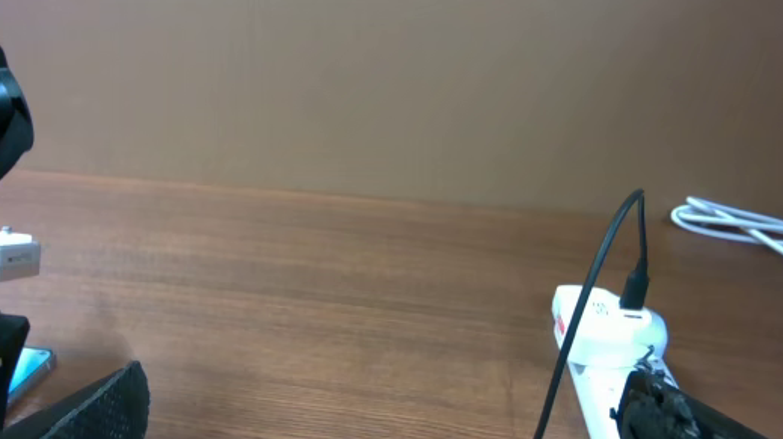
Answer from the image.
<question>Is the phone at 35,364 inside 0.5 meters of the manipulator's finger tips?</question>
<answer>Yes.</answer>
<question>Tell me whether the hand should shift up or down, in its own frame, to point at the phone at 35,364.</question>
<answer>Down.</answer>
